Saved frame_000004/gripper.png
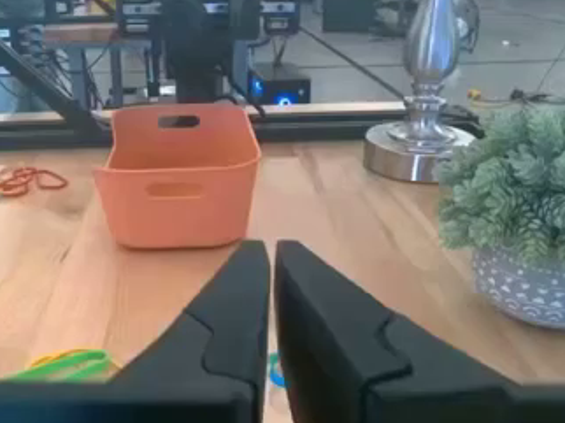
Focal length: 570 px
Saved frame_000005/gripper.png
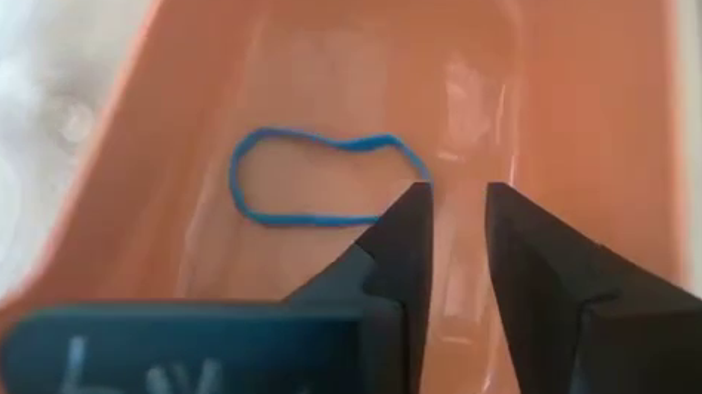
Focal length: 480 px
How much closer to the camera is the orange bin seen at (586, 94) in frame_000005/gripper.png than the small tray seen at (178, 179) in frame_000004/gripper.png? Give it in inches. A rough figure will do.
11
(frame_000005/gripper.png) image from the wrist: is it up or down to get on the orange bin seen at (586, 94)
up
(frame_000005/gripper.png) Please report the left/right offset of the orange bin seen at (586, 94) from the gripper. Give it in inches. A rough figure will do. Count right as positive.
+2
